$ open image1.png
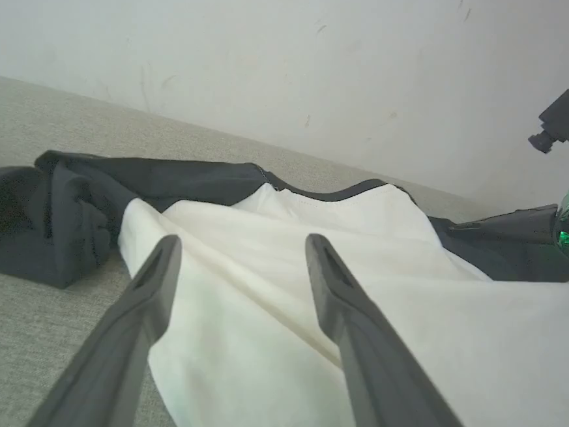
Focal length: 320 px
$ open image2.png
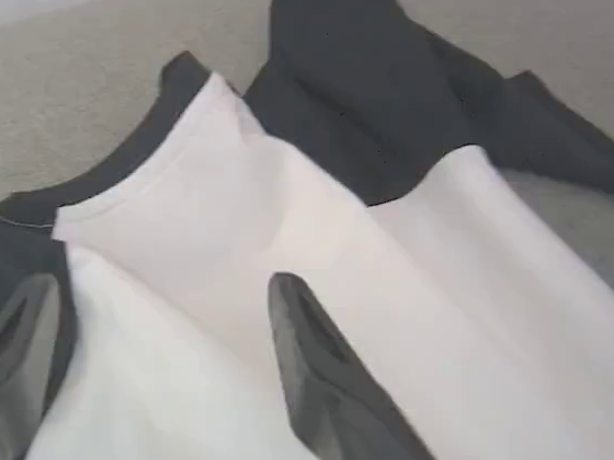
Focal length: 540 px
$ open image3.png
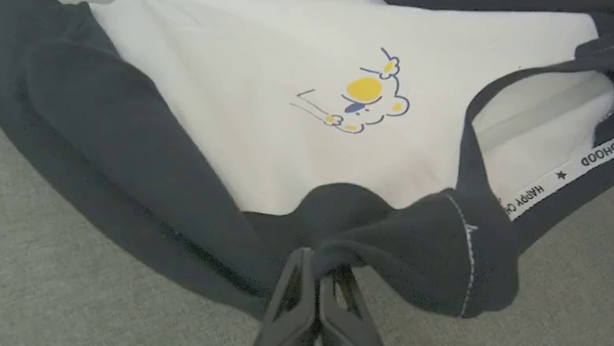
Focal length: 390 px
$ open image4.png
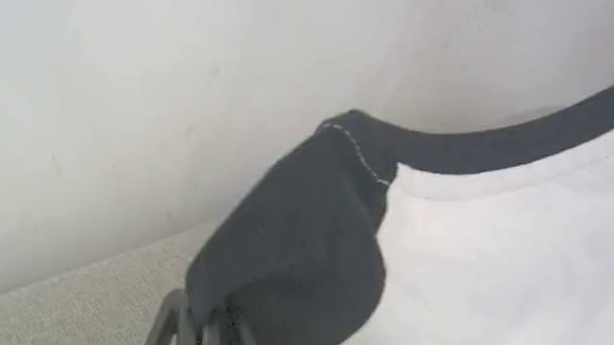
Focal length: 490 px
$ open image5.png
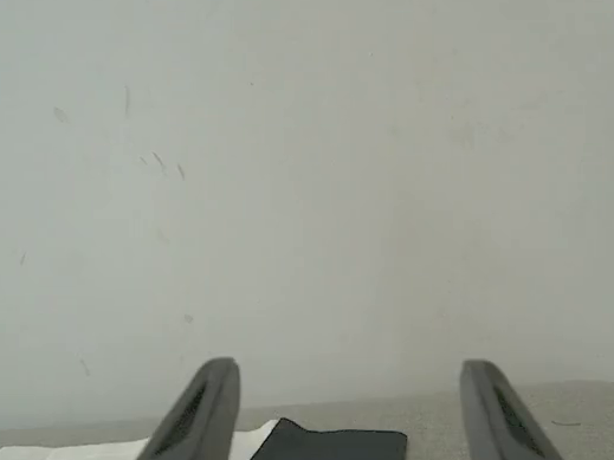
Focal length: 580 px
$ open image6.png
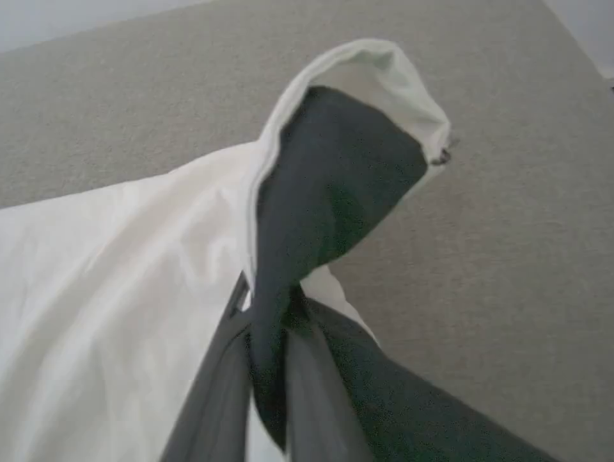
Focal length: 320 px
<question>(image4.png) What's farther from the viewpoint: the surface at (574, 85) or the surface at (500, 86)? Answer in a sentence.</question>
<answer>Of the surface at (574, 85) and the surface at (500, 86), the camera is farther from the surface at (574, 85).</answer>
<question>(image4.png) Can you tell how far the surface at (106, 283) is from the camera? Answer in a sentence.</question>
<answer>The depth at the surface at (106, 283) is 273 millimeters.</answer>
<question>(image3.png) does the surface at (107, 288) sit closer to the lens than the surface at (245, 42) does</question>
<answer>yep</answer>
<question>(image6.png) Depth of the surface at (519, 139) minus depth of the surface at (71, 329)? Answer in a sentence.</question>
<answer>How much farther the surface at (519, 139) is than the surface at (71, 329) from the camera: 58 millimeters.</answer>
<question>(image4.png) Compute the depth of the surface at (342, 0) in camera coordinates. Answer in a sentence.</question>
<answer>The camera sees the surface at (342, 0) at a depth of 367 millimeters.</answer>
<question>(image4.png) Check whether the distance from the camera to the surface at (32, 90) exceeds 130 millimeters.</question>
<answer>yep</answer>
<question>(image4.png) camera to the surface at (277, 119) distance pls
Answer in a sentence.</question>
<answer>The surface at (277, 119) appears at a camera distance of 412 millimeters.</answer>
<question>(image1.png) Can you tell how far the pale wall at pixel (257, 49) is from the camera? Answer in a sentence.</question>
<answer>Measured from the camera, the pale wall at pixel (257, 49) is 449 millimeters away.</answer>
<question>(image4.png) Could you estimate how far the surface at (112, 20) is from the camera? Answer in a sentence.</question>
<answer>Seen from the camera, the surface at (112, 20) lies at a depth of 278 millimeters.</answer>
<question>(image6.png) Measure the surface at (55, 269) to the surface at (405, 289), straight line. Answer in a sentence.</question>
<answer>Measured point to point, the surface at (55, 269) and the surface at (405, 289) are 206 millimeters apart.</answer>
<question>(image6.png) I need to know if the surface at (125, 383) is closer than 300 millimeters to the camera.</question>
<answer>yep</answer>
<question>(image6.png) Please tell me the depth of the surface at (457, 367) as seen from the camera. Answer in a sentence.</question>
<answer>From where the picture was taken, the surface at (457, 367) is about 160 millimeters away.</answer>
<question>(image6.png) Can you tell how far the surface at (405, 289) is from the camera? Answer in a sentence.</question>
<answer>The surface at (405, 289) sits 174 millimeters from the camera.</answer>
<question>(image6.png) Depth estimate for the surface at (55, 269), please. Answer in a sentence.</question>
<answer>Seen from the camera, the surface at (55, 269) lies at a depth of 175 millimeters.</answer>
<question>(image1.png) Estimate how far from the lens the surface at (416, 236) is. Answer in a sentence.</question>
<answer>Measured from the camera, the surface at (416, 236) is 258 millimeters away.</answer>
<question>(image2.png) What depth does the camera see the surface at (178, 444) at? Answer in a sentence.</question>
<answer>The distance from the camera to the surface at (178, 444) is 184 millimeters.</answer>
